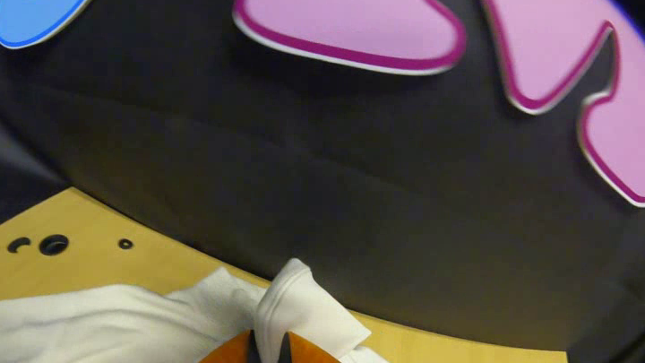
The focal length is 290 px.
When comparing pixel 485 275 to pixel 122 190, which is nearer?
pixel 485 275

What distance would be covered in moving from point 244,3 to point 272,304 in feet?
0.631

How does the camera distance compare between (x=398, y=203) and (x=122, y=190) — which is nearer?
(x=398, y=203)

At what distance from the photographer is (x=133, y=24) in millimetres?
166

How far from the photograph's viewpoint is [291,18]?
0.134 m

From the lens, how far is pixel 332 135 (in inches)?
7.79

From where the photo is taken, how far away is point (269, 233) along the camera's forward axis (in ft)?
0.953

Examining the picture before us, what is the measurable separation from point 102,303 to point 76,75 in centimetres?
30.5

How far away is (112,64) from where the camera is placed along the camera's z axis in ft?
0.628

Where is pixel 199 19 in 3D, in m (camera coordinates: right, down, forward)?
(-0.079, -0.134, 0.160)

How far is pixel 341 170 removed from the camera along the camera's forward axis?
21.5cm

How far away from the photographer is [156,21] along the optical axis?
0.537ft

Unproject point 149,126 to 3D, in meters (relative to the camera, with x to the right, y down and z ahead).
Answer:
(-0.161, -0.064, 0.234)

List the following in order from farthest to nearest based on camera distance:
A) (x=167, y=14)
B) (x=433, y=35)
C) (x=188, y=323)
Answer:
1. (x=188, y=323)
2. (x=167, y=14)
3. (x=433, y=35)

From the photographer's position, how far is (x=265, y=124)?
205mm

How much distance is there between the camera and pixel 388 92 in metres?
0.167

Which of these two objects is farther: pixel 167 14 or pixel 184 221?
pixel 184 221

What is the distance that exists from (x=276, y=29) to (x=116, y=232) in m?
0.421

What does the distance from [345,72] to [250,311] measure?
12.02 inches

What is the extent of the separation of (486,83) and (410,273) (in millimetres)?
215

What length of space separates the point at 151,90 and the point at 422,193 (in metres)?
0.241

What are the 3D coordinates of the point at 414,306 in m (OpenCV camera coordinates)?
(0.120, 0.167, 0.311)

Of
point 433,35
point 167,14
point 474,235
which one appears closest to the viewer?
point 433,35
